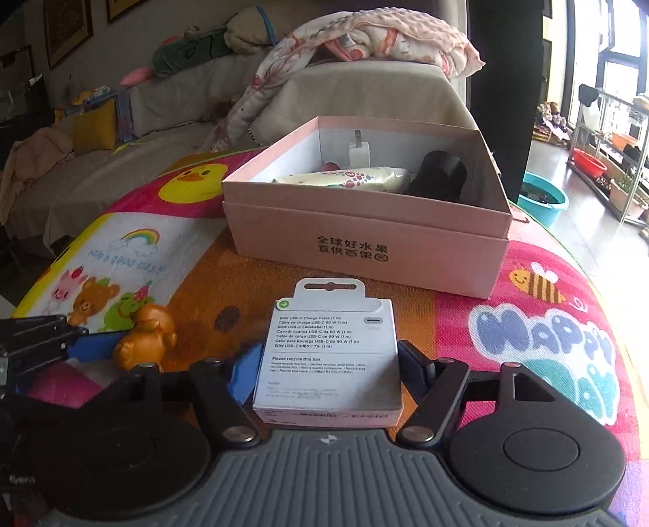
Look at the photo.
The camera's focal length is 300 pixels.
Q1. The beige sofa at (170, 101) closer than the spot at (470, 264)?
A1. nope

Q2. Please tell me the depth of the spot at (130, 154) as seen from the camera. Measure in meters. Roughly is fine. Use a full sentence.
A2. The camera sees the spot at (130, 154) at a depth of 0.84 m.

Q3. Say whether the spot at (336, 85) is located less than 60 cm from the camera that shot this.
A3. yep

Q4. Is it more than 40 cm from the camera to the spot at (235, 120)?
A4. yep

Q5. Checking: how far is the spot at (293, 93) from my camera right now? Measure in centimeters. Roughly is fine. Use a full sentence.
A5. The z-distance from the camera to the spot at (293, 93) is 41 cm.

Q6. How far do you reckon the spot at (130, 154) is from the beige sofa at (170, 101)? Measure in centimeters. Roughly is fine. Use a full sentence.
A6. A straight line from the spot at (130, 154) to the beige sofa at (170, 101) would be 40 cm long.

